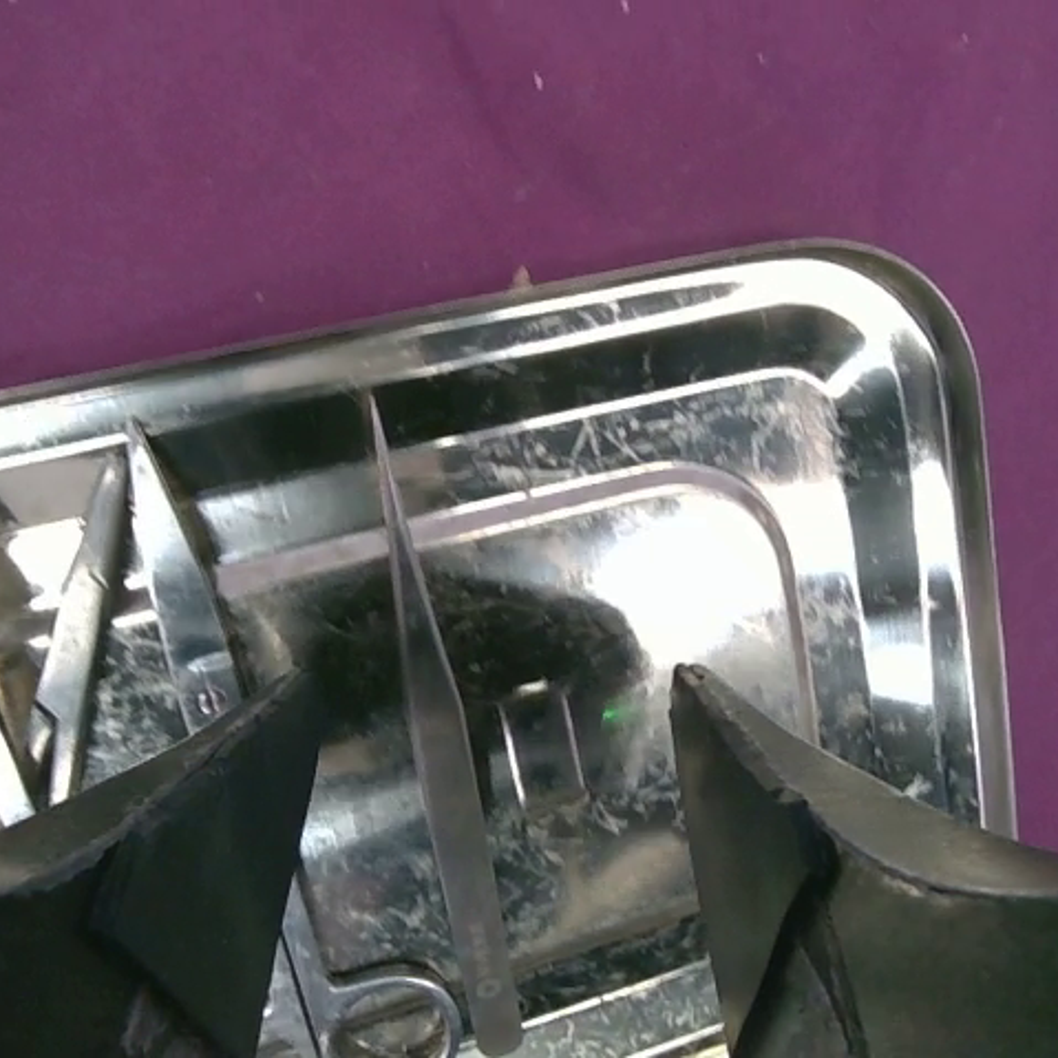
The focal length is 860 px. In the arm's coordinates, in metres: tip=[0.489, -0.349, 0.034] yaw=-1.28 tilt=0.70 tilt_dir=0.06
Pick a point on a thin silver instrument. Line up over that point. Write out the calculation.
Thin silver instrument: at (429, 683)
Going straight down, the gripper lands at: (489, 661)
Offset right in the image ≈ -0.010 m
Offset up in the image ≈ -0.003 m
Image right, in the arm's axes = (cos(yaw), sin(yaw)) = (cos(-1.28), sin(-1.28)) = (0.287, -0.958)
Image up, in the arm's axes = (-sin(yaw), cos(yaw)) = (0.958, 0.287)
Move = offset right × image right + offset up × image up = -0.010 × (0.287, -0.958) + (-0.003) × (0.958, 0.287) = (-0.006, 0.009) m
New position = tip + move = (0.489, -0.349) + (-0.006, 0.009) = (0.483, -0.340) m
Length of the move = √((-0.006)² + 0.009²) = 0.011 m
Lined up before the move (within 0.02 m)? 0.011 < 0.02, so yes
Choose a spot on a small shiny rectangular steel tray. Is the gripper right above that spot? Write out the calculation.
Small shiny rectangular steel tray: at (714, 462)
Going straight down, the gripper lands at: (489, 661)
Offset right in the image ≈ 0.042 m
Offset up in the image ≈ 0.035 m
Image right, in the arm's axes = (cos(yaw), sin(yaw)) = (cos(-1.28), sin(-1.28)) = (0.287, -0.958)
Image up, in the arm's axes = (-sin(yaw), cos(yaw)) = (0.958, 0.287)
Move = offset right × image right + offset up × image up = 0.042 × (0.287, -0.958) + 0.035 × (0.958, 0.287) = (0.046, -0.030) m
New position = tip + move = (0.489, -0.349) + (0.046, -0.030) = (0.535, -0.379) m
Length of the move = √(0.046² + (-0.030)²) = 0.055 m
Lined up (within 0.02 m)? 0.055 ≥ 0.02, so no
